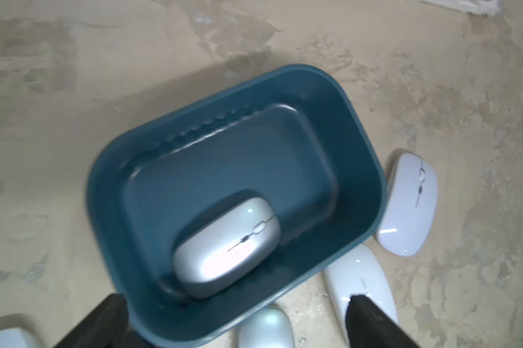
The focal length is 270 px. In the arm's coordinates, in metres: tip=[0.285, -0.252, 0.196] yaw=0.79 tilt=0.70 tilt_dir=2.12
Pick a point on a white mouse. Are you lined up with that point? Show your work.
White mouse: at (413, 184)
Going straight down, the gripper lands at: (206, 252)
Offset right in the image ≈ 0.238 m
Offset up in the image ≈ 0.064 m
Image right, in the arm's axes = (cos(yaw), sin(yaw)) = (cos(0.79), sin(0.79)) = (0.704, 0.710)
Image up, in the arm's axes = (-sin(yaw), cos(yaw)) = (-0.710, 0.704)
Move = offset right * image right + offset up * image up = 0.238 * (0.704, 0.710) + 0.064 * (-0.710, 0.704) = (0.122, 0.214) m
Goal = tip + move = (0.285, -0.252) + (0.122, 0.214) = (0.407, -0.038) m
Length of the move = sqrt(0.122^2 + 0.214^2) = 0.246 m
Lined up (within 0.02 m)? 0.246 >= 0.02, so no
